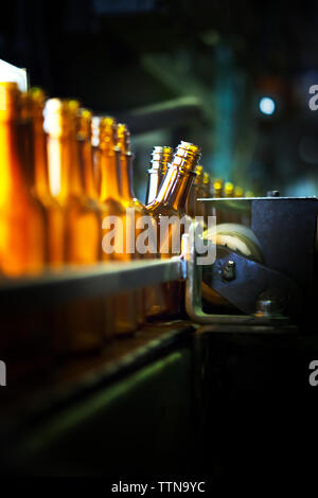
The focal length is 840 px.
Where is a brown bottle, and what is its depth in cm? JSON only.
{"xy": [76, 221], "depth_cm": 72.1}
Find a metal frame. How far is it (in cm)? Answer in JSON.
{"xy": [198, 300], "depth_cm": 91.4}
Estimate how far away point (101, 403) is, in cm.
67.6
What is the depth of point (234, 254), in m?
0.95
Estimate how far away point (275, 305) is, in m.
0.94
